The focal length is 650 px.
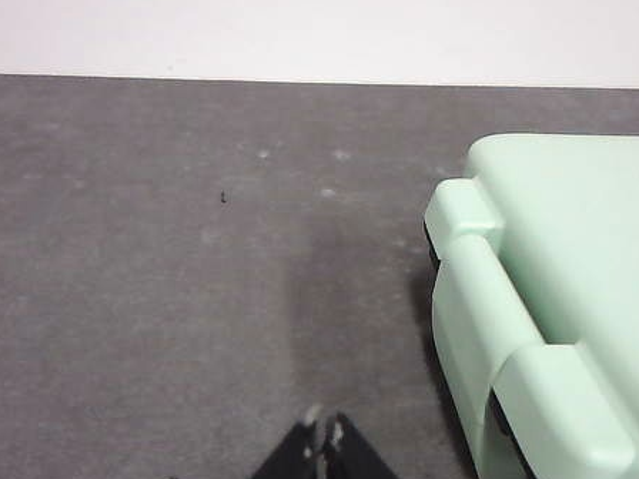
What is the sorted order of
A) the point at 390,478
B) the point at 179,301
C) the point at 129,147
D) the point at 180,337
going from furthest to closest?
the point at 129,147
the point at 179,301
the point at 180,337
the point at 390,478

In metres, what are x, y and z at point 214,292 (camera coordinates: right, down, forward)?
(-0.058, 0.030, 0.360)

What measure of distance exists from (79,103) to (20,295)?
1.068 feet

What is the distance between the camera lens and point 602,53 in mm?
717

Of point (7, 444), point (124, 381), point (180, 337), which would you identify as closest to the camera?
point (7, 444)

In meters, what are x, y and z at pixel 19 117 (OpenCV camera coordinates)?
(-0.265, -0.107, 0.584)

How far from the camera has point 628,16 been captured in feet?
2.29

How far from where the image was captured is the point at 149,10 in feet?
2.17

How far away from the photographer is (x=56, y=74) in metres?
0.69

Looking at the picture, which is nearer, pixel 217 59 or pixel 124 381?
pixel 124 381

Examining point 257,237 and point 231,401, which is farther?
point 257,237

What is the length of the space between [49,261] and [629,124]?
21.04 inches

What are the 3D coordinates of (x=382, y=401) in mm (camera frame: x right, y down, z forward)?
(29, 74, 291)

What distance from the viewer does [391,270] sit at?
38.8 cm

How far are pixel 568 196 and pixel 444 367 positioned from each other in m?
0.09

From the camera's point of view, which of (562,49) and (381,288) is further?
(562,49)

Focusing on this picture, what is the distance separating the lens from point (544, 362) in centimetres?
20.2

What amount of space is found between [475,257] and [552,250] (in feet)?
0.10

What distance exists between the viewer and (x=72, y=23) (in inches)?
26.03

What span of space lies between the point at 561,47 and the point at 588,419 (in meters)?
0.62

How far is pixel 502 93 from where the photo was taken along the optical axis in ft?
2.32

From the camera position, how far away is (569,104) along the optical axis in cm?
67.9

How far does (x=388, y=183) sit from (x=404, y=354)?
0.20 metres
